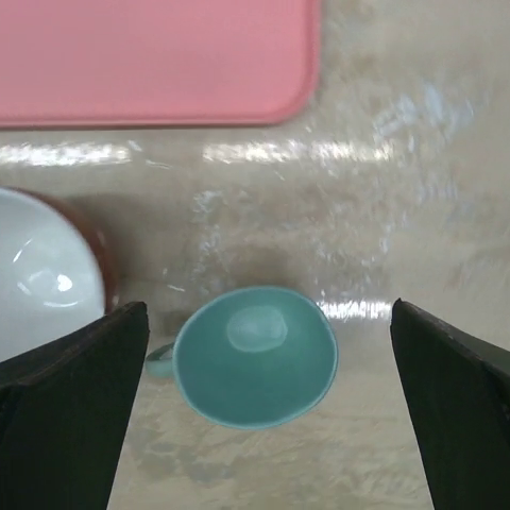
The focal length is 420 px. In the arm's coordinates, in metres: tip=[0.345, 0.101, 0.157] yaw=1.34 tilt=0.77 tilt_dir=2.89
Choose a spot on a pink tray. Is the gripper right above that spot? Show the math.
Pink tray: at (11, 63)
Where the gripper would land: (267, 264)
Gap right in the picture ~ -0.162 m
Gap up in the picture ~ 0.130 m
Picture right, in the arm's axes = (cos(yaw), sin(yaw)) = (cos(1.34), sin(1.34)) = (0.229, 0.973)
Picture up, in the arm's axes = (-sin(yaw), cos(yaw)) = (-0.973, 0.229)
Move = gap right * picture right + gap up * picture up = -0.162 * (0.229, 0.973) + 0.130 * (-0.973, 0.229) = (-0.164, -0.128) m
New position = tip + move = (0.345, 0.101) + (-0.164, -0.128) = (0.181, -0.027) m
Length of the move = sqrt((-0.164)**2 + (-0.128)**2) = 0.208 m
Lined up (within 0.02 m)? 0.208 >= 0.02, so no
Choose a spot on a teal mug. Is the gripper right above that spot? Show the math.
Teal mug: at (254, 361)
Where the gripper would land: (267, 264)
Gap right in the picture ~ -0.010 m
Gap up in the picture ~ -0.067 m
Picture right, in the arm's axes = (cos(yaw), sin(yaw)) = (cos(1.34), sin(1.34)) = (0.229, 0.973)
Picture up, in the arm's axes = (-sin(yaw), cos(yaw)) = (-0.973, 0.229)
Move = gap right * picture right + gap up * picture up = -0.010 * (0.229, 0.973) + (-0.067) * (-0.973, 0.229) = (0.063, -0.025) m
New position = tip + move = (0.345, 0.101) + (0.063, -0.025) = (0.408, 0.076) m
Length of the move = sqrt(0.063**2 + (-0.025)**2) = 0.068 m
Lined up (within 0.02 m)? 0.068 >= 0.02, so no
